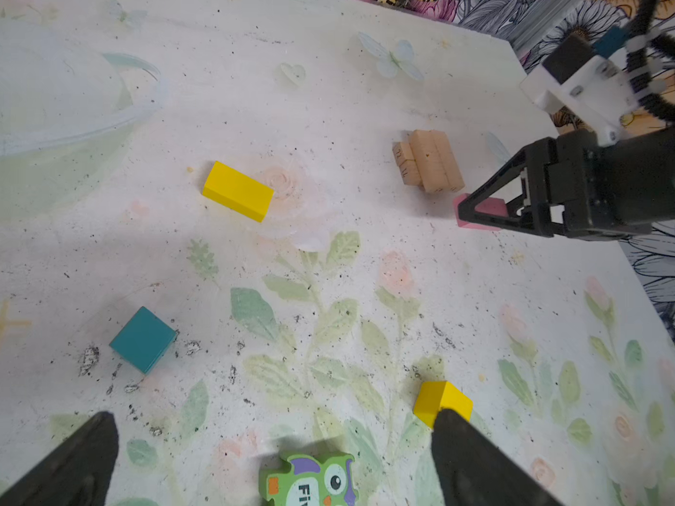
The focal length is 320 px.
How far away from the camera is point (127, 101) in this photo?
27.5cm

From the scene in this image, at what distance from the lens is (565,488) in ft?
1.21

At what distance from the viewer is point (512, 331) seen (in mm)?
414

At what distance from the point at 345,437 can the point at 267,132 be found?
28.4 cm

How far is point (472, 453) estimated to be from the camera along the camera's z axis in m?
0.09

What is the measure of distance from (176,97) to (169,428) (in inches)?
11.09

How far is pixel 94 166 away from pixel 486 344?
42.0 cm

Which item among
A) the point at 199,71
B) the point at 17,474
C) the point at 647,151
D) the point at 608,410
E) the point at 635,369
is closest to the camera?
the point at 17,474

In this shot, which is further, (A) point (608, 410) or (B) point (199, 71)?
(A) point (608, 410)

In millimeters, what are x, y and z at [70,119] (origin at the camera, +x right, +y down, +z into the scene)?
(-232, -109, 243)

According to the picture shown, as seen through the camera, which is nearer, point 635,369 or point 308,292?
point 308,292

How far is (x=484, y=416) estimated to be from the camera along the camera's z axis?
351 mm

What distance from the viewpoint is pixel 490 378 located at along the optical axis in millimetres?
372

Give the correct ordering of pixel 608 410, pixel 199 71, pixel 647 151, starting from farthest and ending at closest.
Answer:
1. pixel 608 410
2. pixel 199 71
3. pixel 647 151

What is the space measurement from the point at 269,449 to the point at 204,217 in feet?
0.60

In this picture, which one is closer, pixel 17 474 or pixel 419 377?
pixel 17 474

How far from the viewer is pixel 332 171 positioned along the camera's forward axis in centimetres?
36.8

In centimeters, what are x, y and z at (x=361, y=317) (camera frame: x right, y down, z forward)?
(1.9, 5.6, 32.0)

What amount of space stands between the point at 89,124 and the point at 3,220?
0.10 metres

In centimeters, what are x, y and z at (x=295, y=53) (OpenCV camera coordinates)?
(-5.7, -24.0, 41.0)

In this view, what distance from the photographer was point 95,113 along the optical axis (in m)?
0.26

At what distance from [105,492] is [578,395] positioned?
0.48m

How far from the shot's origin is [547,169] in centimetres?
27.3
